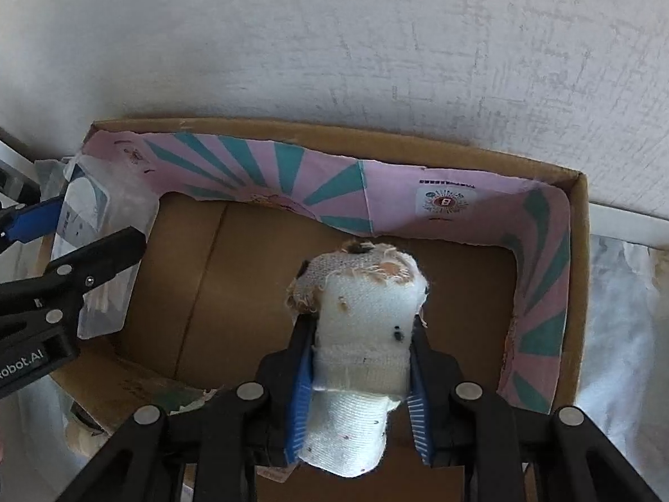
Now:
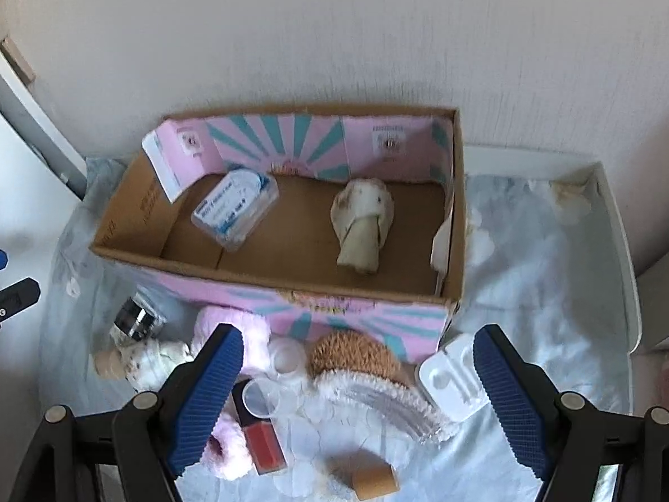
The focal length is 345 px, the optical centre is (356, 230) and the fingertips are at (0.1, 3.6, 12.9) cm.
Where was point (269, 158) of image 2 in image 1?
[245, 188]
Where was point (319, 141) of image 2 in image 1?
[321, 182]
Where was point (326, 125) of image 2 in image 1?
[332, 165]
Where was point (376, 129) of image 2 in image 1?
[426, 183]
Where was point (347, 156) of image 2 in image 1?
[370, 209]
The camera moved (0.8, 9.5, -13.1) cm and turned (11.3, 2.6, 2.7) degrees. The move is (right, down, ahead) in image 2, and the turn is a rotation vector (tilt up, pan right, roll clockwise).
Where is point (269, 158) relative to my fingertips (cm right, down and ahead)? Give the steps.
In image 1: (245, 188)
Lens distortion: small
With the camera's turn undone = (245, 188) rotated by (-11.3, -2.6, -2.7) degrees = (228, 262)
Disparity in y = 262 − 158 = 104 px
Pixels from centre = 262 − 230 = 32 px
Depth = (focal length × move down − pixels from centre × move ahead) ÷ disparity = (345 × 9.5 − 32 × (-13.1)) ÷ 104 = (3277.5 − (-419.2)) ÷ 104 = 3696.7 ÷ 104 = 35.5 cm
Right of the camera ≈ -9.4 cm
Down from the camera ≈ -7.6 cm
From the fingertips = (right, down, depth) − fingertips = (-9.4, -7.6, 35.5) − (0.1, 3.6, 12.9) = (-9.5, -11.2, 22.6) cm
Between the fingers? no
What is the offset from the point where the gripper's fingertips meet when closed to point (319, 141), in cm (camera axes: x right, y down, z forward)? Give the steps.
In image 1: (321, 182)
Lens distortion: small
With the camera's turn undone = (321, 182) rotated by (-11.3, -2.6, -2.7) degrees = (305, 252)
Disparity in y = 252 − 141 = 111 px
Pixels from centre = 252 − 230 = 22 px
Depth = (focal length × move down − pixels from centre × move ahead) ÷ disparity = (345 × 9.5 − 22 × (-13.1)) ÷ 111 = (3277.5 − (-288.2)) ÷ 111 = 3565.7 ÷ 111 = 32.1 cm
Right of the camera ≈ -3.6 cm
Down from the camera ≈ -8.5 cm
From the fingertips = (right, down, depth) − fingertips = (-3.6, -8.5, 32.1) − (0.1, 3.6, 12.9) = (-3.7, -12.1, 19.2) cm
Between the fingers? no
